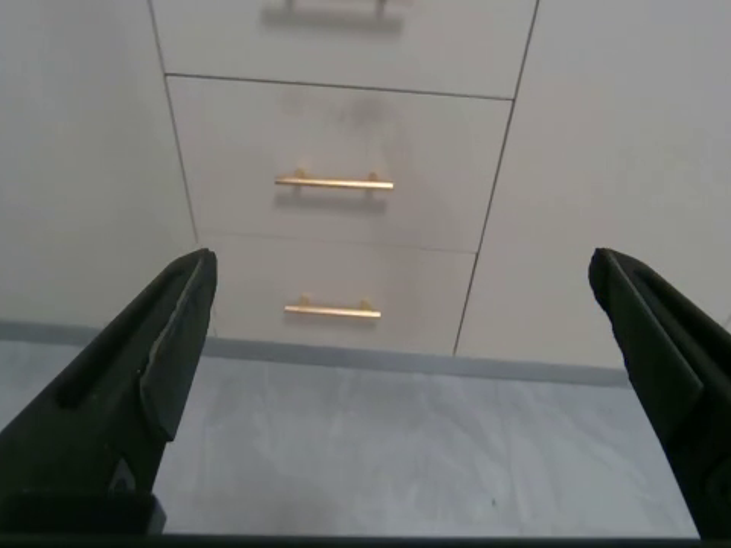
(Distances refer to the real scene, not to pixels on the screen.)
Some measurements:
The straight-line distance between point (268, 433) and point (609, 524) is 539 millimeters.
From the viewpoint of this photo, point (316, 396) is 867 millimeters away.
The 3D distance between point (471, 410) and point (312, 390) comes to 276 millimeters.
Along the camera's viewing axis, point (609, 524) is 731 millimeters out.
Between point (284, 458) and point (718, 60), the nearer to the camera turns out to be point (718, 60).
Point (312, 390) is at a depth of 875 millimeters.
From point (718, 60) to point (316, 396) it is 731 millimeters.
